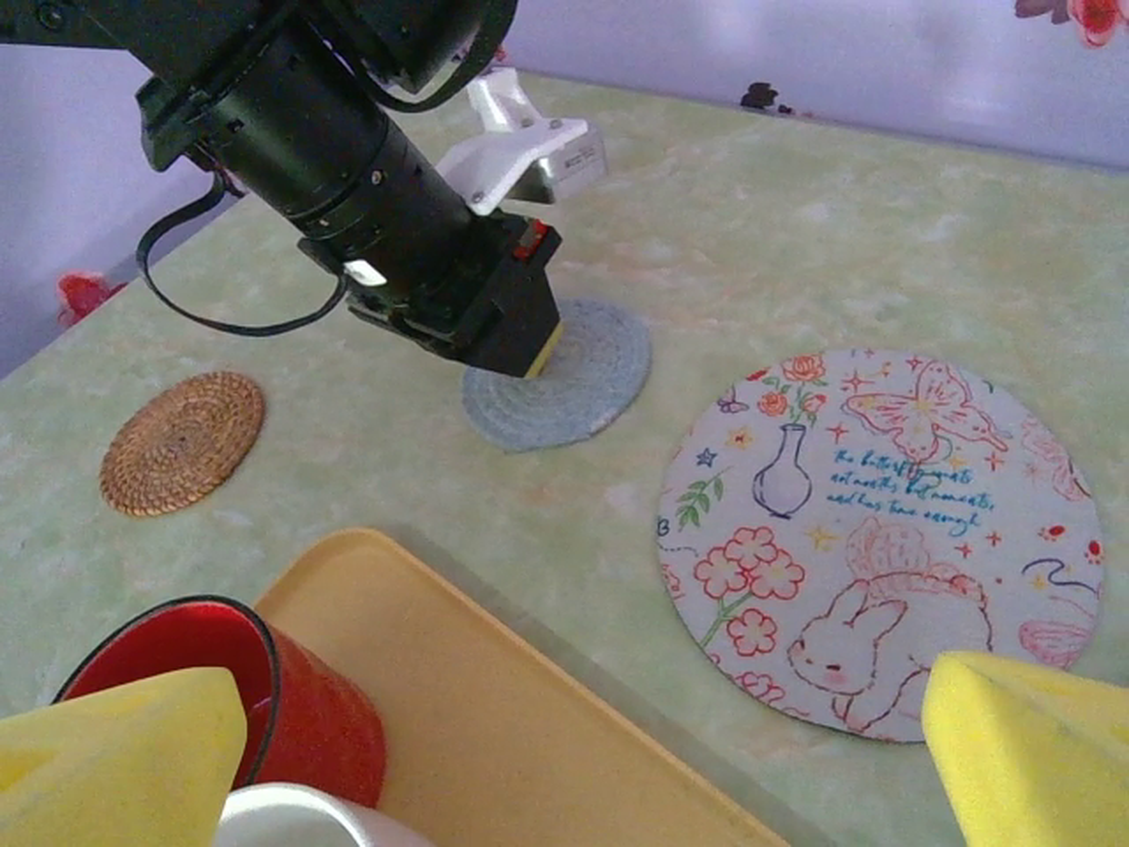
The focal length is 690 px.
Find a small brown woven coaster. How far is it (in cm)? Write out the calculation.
Position in the image: (182, 442)
Edges: (108, 502), (259, 385)
Size in the image = √((259 - 108)² + (502 - 385)²) = 191 px
Physical size ≈ 11.0 cm
Depth = focal length · physical size / size in the image = 690 · 11.0 / 191 = 39.7 cm
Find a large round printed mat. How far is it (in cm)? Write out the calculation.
Position in the image: (882, 530)
Edges: (690, 633), (1059, 444)
Size in the image = √((1059 - 690)² + (633 - 444)²) = 415 px
Physical size ≈ 17.6 cm
Depth = focal length · physical size / size in the image = 690 · 17.6 / 415 = 29.3 cm
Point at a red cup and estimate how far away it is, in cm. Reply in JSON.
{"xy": [325, 720], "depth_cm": 23.1}
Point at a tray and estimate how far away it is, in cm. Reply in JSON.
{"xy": [512, 742], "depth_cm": 26.6}
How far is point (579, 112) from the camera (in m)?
0.550
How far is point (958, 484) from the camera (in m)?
0.288
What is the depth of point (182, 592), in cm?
35.5
